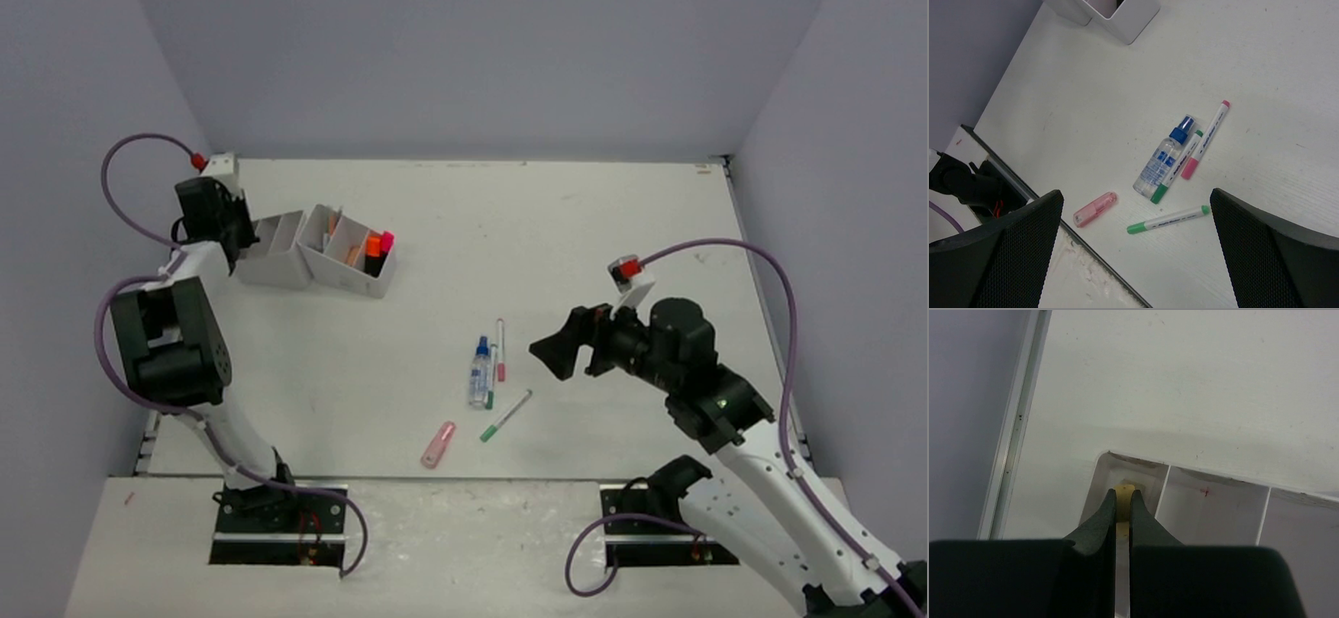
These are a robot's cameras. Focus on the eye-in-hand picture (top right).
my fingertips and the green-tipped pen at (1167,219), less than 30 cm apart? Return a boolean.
true

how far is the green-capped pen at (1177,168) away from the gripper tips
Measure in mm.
215 mm

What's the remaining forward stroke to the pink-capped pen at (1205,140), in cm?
15.9 cm

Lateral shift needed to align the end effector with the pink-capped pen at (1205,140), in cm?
right by 9.2 cm

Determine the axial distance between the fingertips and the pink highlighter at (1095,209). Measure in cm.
11.3 cm

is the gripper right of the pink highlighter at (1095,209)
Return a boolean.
true

